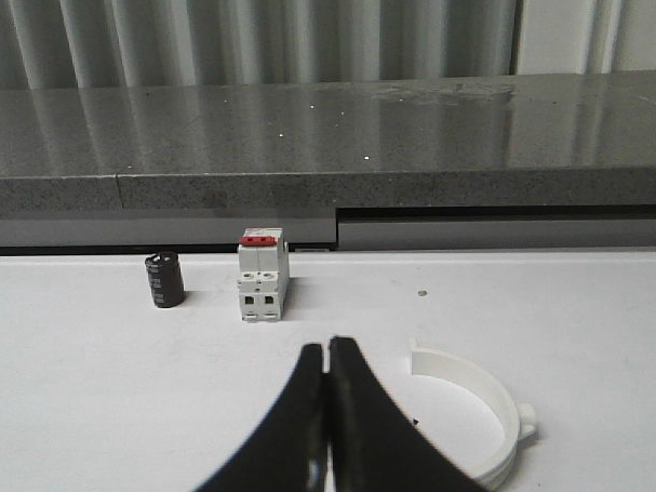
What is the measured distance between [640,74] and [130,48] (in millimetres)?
939

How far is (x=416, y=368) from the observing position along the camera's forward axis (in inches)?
15.85

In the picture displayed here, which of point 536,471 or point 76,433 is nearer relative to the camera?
point 536,471

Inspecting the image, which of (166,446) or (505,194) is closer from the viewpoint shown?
(166,446)

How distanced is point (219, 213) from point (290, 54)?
563 millimetres

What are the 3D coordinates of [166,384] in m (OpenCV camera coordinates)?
(-0.121, 0.104, 0.403)

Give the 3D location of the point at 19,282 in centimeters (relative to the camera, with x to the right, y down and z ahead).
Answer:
(-31.9, 3.8, 55.4)

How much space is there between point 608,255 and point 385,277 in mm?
236

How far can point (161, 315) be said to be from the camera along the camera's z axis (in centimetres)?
48.9

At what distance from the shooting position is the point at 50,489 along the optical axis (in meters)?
0.322

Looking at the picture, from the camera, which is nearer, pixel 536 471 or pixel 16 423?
pixel 536 471

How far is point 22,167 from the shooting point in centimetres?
59.3

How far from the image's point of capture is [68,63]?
106.5 centimetres

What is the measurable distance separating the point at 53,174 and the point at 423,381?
43.5 cm

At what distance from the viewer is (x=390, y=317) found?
0.473m

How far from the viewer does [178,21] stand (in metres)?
0.992

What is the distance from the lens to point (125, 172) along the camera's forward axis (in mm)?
562

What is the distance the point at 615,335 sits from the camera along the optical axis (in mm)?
438

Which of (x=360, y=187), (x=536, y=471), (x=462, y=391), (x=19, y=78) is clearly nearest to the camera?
(x=536, y=471)

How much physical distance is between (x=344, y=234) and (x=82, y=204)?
0.282 m

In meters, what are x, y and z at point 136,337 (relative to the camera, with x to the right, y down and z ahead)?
(-0.164, 0.079, 0.459)

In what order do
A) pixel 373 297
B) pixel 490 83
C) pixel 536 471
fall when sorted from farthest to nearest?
1. pixel 490 83
2. pixel 373 297
3. pixel 536 471

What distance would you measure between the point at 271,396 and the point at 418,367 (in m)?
0.111
